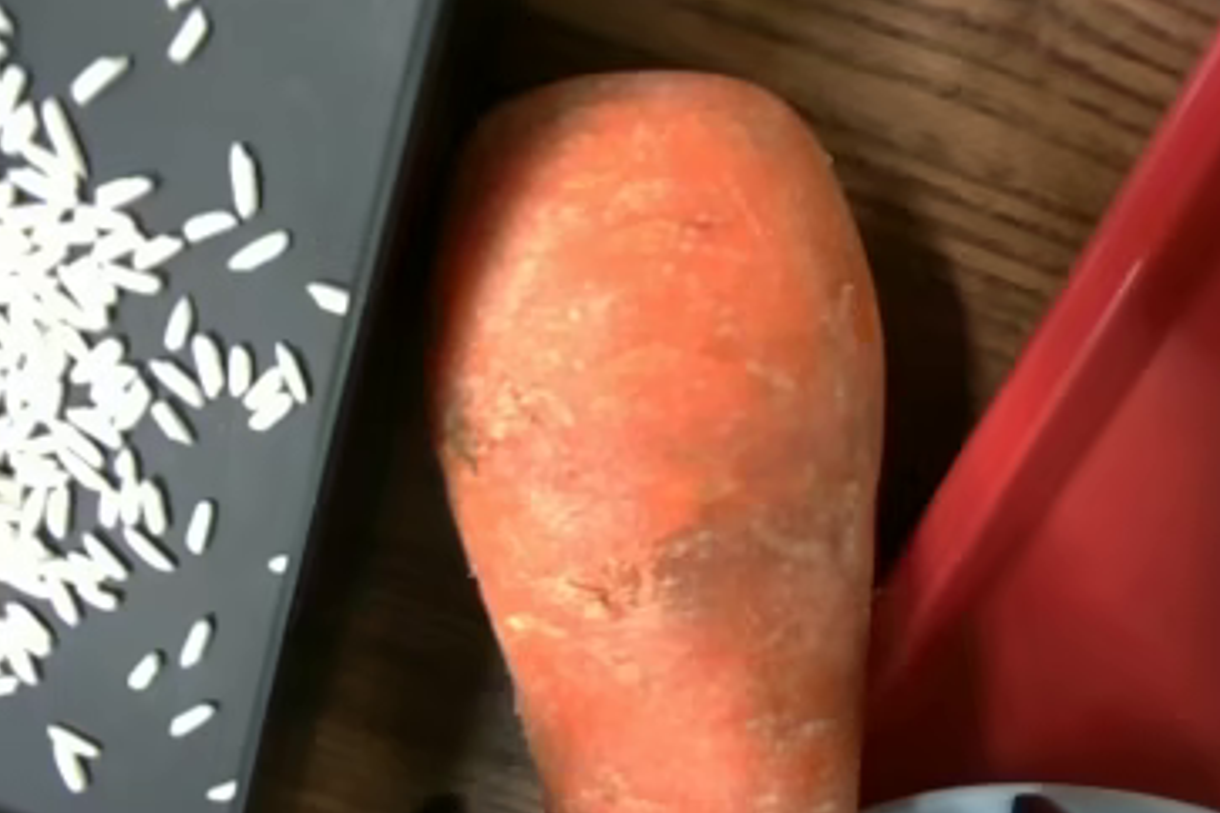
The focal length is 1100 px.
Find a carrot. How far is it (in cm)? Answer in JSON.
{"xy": [660, 324], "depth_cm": 7.9}
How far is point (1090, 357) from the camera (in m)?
0.111
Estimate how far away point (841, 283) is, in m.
0.086
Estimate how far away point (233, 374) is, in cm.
11.6
